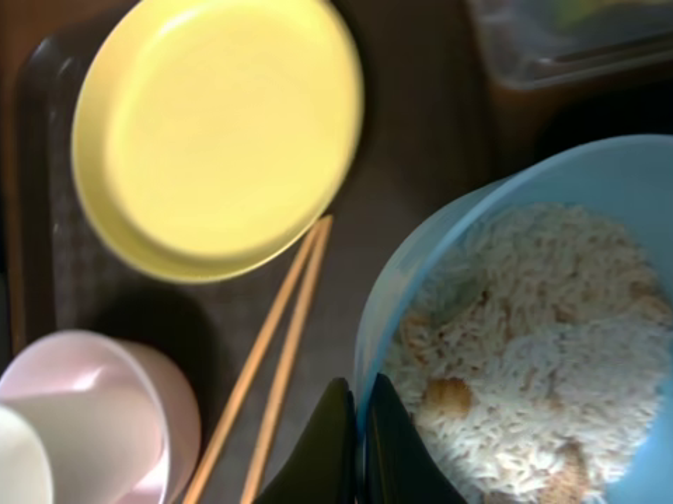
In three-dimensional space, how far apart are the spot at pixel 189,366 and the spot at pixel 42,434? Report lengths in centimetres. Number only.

8.6

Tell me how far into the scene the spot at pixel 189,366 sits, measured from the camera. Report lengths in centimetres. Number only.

27.3

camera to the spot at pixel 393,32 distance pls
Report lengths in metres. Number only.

0.252

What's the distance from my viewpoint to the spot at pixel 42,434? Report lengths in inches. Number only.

7.7

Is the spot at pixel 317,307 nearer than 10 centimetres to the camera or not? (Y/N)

N

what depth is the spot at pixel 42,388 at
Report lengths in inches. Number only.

10.4

